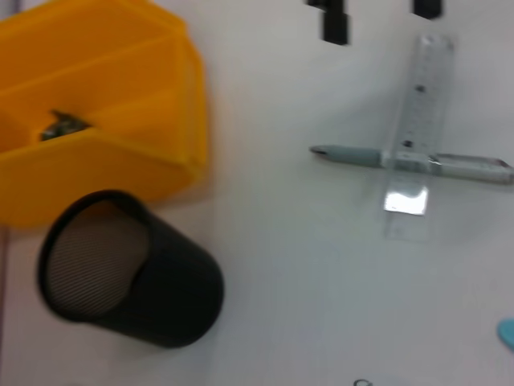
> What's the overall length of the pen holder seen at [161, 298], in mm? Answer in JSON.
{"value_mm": 127}
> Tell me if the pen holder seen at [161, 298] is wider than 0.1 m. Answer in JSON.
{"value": false}
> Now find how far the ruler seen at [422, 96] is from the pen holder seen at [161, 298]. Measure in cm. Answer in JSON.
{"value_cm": 23.4}
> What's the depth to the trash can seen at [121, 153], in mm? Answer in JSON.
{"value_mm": 335}
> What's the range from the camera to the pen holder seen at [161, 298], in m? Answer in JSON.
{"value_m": 0.297}
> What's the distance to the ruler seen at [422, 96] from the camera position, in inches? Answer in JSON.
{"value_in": 14.3}
